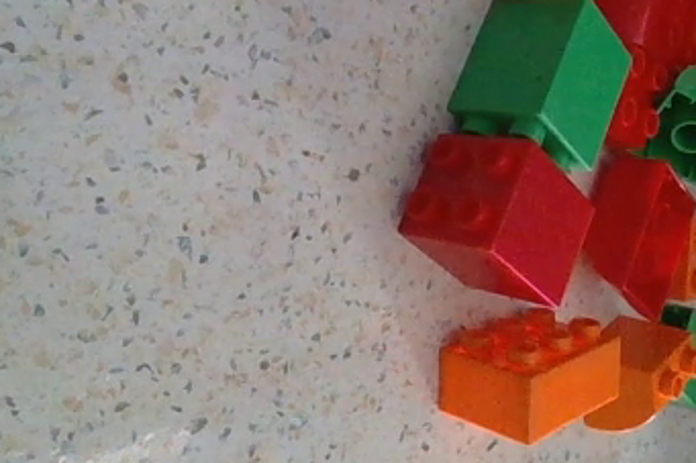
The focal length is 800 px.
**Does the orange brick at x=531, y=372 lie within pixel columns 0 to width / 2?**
no

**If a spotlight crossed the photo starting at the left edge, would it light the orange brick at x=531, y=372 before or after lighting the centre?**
after

